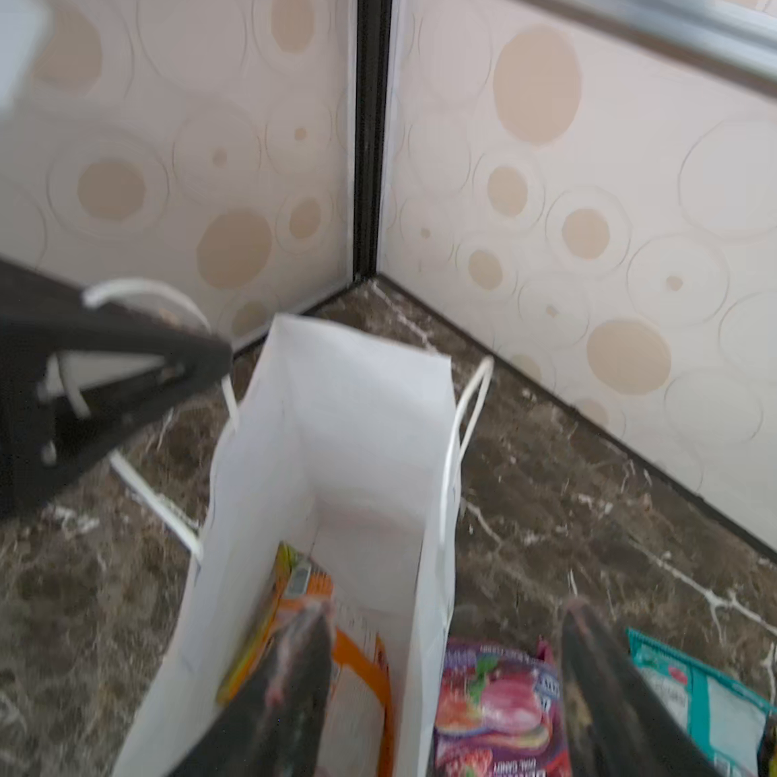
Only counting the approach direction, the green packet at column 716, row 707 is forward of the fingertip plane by 16.2 cm.
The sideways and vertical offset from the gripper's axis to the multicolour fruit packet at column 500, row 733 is 4.7 cm right and 31.3 cm down.
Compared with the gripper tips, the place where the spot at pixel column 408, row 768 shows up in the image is lower.
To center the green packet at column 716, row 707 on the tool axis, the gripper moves 23.9 cm right and 33.5 cm down.
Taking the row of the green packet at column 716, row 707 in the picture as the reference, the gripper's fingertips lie above it.
